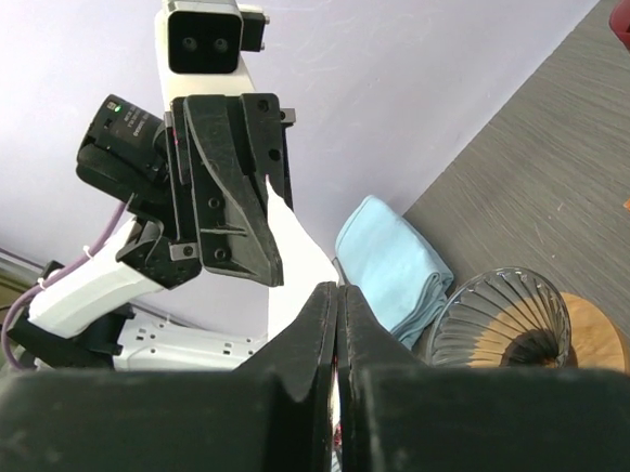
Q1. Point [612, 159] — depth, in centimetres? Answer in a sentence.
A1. Looking through the camera, point [612, 159] is about 51.6 centimetres away.

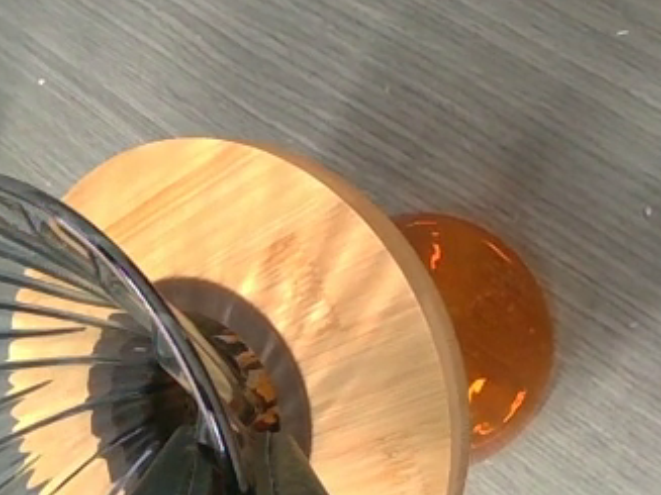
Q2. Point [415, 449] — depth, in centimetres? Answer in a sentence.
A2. Looking through the camera, point [415, 449] is about 16.6 centimetres away.

